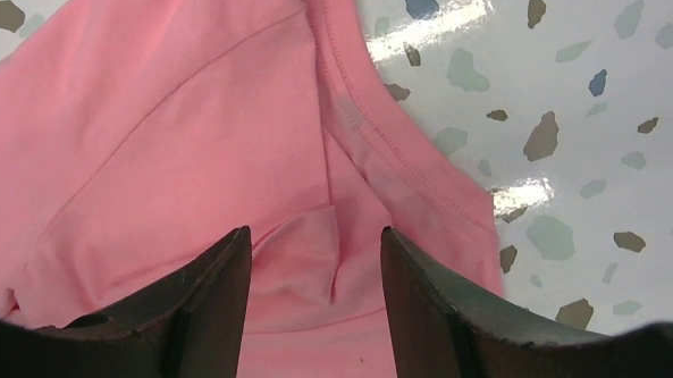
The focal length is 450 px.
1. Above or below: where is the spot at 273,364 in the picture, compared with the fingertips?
below
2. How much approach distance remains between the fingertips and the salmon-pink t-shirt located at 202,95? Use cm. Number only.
8.3
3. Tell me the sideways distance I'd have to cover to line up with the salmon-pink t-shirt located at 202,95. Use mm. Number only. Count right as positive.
-53
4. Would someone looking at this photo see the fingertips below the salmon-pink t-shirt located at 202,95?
yes
